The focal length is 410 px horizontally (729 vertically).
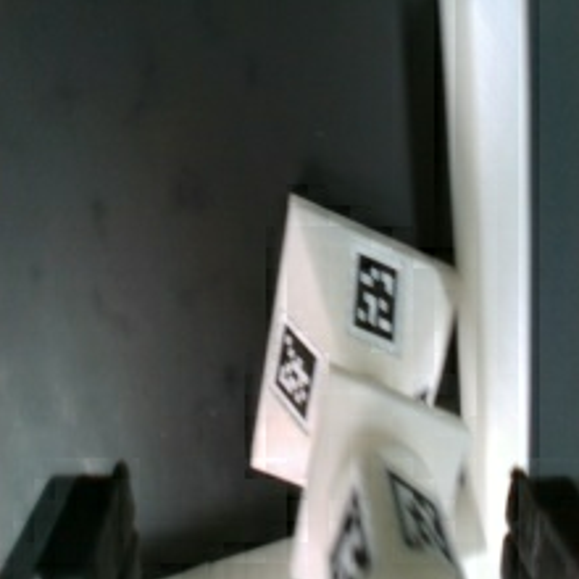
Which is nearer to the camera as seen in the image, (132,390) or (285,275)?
(285,275)

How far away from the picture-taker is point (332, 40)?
18.4 centimetres

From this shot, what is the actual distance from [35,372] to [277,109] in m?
0.147

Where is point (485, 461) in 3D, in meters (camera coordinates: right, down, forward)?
(0.094, 0.047, 0.200)

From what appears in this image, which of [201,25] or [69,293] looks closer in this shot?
[201,25]

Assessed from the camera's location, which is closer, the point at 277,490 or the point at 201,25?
the point at 201,25

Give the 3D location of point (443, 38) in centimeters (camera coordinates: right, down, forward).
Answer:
(6.9, -6.3, 18.5)

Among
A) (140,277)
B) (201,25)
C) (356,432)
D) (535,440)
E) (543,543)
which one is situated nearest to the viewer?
(543,543)

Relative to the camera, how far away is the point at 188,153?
0.635ft

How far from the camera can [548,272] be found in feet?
0.702

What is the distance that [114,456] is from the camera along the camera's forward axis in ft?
0.752

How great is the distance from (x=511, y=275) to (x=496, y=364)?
25 millimetres

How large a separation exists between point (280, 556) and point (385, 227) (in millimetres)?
121

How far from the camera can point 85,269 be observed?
20.5 cm

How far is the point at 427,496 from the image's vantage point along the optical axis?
147 mm

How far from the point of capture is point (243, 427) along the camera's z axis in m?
0.228

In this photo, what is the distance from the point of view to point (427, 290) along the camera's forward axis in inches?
7.67

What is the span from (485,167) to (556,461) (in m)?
0.136

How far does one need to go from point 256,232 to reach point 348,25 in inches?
2.70

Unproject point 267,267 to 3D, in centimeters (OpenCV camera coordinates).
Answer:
(-1.1, -0.6, 20.8)

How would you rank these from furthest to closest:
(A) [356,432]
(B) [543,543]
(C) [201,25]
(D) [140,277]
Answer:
(D) [140,277]
(C) [201,25]
(A) [356,432]
(B) [543,543]

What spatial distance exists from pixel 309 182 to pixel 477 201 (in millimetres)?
74

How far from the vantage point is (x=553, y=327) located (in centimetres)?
22.1
